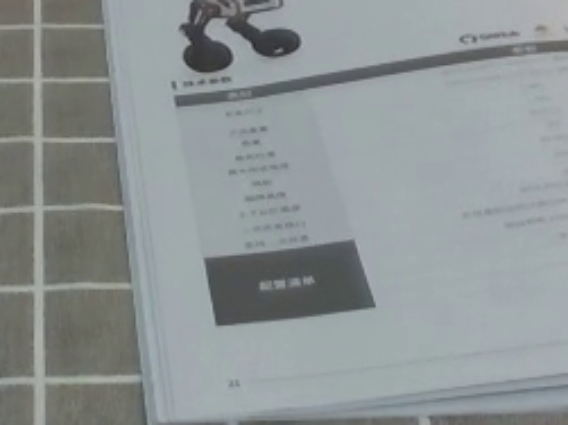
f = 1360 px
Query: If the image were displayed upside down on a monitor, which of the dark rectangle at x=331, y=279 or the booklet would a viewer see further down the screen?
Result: the booklet
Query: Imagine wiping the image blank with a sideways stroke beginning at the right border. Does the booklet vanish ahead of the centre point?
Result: yes
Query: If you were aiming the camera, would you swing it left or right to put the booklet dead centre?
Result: right
